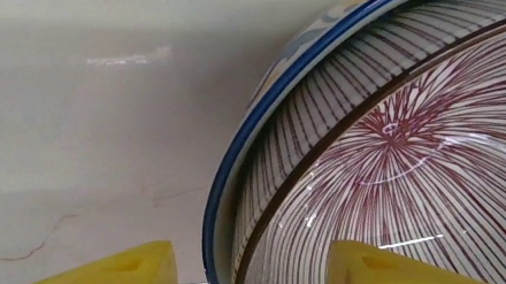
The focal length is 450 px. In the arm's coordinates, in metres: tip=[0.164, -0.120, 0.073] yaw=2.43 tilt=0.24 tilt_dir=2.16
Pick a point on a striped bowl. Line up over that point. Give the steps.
Striped bowl: at (428, 153)
Where the gripper would land: (208, 116)
Gap right in the image ~ 0.067 m
Gap up in the image ~ -0.011 m
Image right, in the arm's axes = (cos(yaw), sin(yaw)) = (cos(2.43), sin(2.43)) = (-0.757, 0.653)
Image up, in the arm's axes = (-sin(yaw), cos(yaw)) = (-0.653, -0.757)
Move = gap right * image right + gap up * image up = 0.067 * (-0.757, 0.653) + (-0.011) * (-0.653, -0.757) = (-0.044, 0.052) m
Goal = tip + move = (0.164, -0.120) + (-0.044, 0.052) = (0.120, -0.068) m
Distance to move = sqrt((-0.044)**2 + 0.052**2) = 0.068 m
Lined up to begin with (within 0.02 m)? 0.068 >= 0.02, so no
